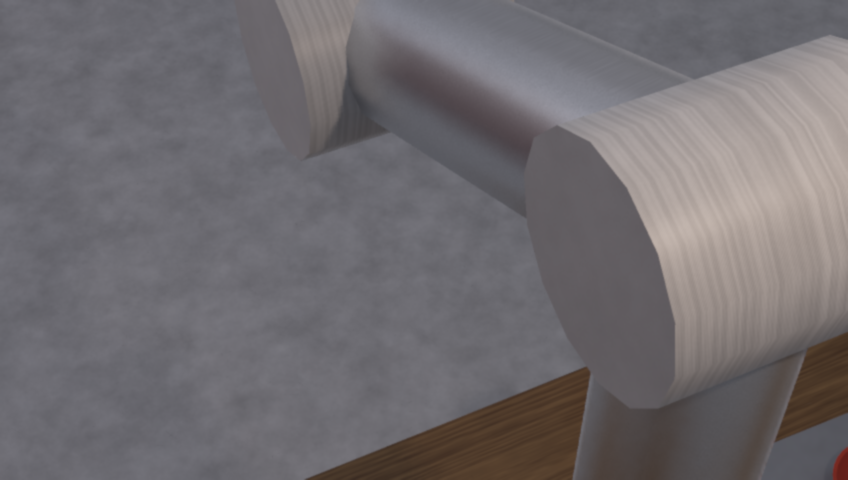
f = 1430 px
Which has the larger depth value, the spot at [762, 100] or the spot at [91, 115]?
The spot at [91, 115]
How far off is the spot at [791, 182] from the spot at [762, 100] in centimetres?
Around 3.4 centimetres
How much more depth does the spot at [299, 406] have than the spot at [847, 466] in centimetres?
Around 86.7 centimetres
I'm checking: the spot at [834, 463] further than 300 centimetres from the camera?
No
